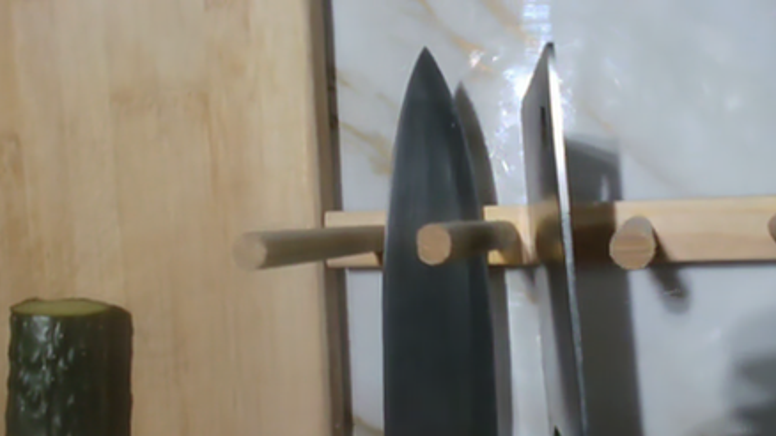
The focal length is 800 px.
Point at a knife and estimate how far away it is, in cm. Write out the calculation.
Position in the image: (442, 410)
Opposite edges: (382, 294), (487, 293)
Apparent span = √((487 − 382)² + (294 − 293)²) = 105 px
Real span ≈ 3.5 cm
Depth = focal length × real span ÷ apparent span = 800 × 3.5 ÷ 105 = 26.7 cm
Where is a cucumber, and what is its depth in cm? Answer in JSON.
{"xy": [71, 334], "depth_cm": 27.7}
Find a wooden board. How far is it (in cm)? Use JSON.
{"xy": [87, 130], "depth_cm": 29.5}
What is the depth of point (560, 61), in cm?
27.0
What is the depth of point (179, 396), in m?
0.298
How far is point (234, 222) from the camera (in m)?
0.284
